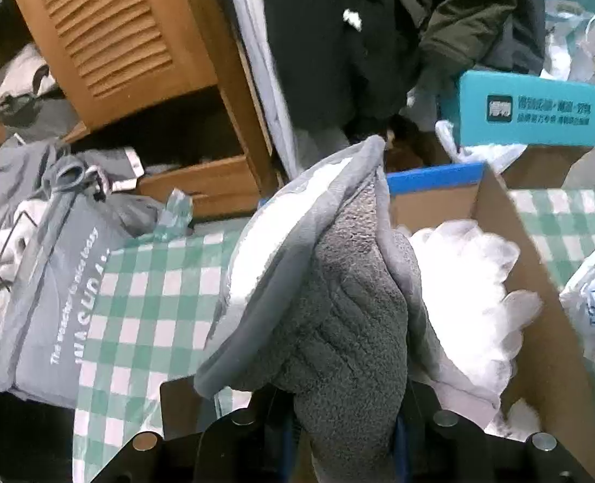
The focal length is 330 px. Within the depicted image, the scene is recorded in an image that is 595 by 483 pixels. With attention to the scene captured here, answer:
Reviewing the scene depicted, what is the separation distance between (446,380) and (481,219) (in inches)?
10.01

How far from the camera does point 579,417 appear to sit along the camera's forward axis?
5.53 inches

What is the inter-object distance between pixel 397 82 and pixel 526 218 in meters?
0.335

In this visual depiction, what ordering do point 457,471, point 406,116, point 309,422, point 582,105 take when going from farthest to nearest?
point 406,116 → point 582,105 → point 309,422 → point 457,471

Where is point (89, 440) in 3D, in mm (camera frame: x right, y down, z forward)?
(-280, 242, 308)

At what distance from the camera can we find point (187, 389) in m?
0.335

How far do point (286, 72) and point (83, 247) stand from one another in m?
0.440

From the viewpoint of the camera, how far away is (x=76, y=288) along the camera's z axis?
0.428 meters

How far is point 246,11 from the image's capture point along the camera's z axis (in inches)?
19.54

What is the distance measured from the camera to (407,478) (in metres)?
0.058

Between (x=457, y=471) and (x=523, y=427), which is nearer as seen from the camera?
(x=457, y=471)

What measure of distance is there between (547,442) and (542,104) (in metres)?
0.610

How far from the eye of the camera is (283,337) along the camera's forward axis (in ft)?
0.241

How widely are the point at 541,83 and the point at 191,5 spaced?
25.12 inches

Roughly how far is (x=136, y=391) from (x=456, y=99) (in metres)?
0.640

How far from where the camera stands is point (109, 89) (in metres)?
0.607

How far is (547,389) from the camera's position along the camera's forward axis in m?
0.187

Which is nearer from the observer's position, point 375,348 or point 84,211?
point 375,348

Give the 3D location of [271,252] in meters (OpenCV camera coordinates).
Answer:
(-0.006, 0.002, 0.075)

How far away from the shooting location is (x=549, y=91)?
41.9 centimetres

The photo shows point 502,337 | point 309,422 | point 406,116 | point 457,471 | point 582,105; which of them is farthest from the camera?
point 406,116

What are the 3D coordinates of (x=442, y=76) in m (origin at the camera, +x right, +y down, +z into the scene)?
(0.224, -0.275, 0.455)
